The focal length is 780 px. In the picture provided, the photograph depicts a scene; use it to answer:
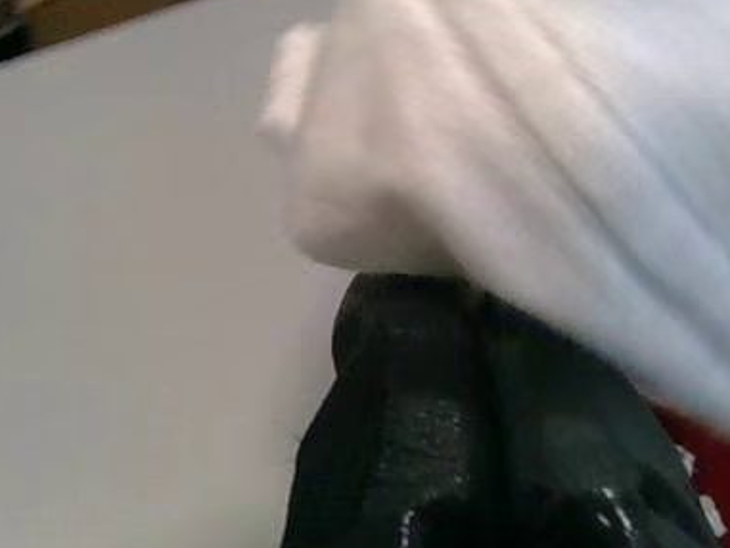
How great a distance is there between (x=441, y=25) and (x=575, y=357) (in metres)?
0.031

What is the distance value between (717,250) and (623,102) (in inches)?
0.55

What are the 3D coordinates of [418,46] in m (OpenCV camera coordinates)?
(0.005, -0.020, 0.069)

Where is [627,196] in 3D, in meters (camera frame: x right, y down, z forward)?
(0.020, -0.006, 0.060)

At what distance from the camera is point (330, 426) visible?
6.5cm

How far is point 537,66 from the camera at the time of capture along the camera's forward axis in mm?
63

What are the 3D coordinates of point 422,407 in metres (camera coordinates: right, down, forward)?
(0.005, 0.010, 0.061)

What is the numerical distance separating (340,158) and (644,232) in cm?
3.1

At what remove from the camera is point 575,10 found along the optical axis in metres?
0.065

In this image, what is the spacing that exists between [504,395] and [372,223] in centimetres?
2.2

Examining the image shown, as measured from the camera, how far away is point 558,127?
6.1 cm

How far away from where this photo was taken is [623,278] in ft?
0.201

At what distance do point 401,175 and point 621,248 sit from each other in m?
0.020

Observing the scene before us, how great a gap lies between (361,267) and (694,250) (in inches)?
1.34

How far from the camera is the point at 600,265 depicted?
0.061 metres

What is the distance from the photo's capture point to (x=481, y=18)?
0.067 meters

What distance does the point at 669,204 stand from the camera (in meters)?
0.060

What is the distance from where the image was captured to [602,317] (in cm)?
6.2
